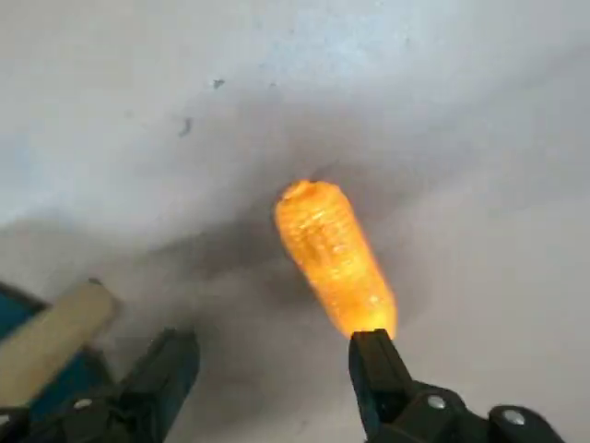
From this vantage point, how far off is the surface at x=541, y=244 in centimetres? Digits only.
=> 24.8
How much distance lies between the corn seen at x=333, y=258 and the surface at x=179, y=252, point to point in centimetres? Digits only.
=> 11.7
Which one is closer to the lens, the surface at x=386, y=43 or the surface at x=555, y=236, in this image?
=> surface at x=386, y=43
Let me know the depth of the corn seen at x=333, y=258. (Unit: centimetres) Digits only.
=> 21.0
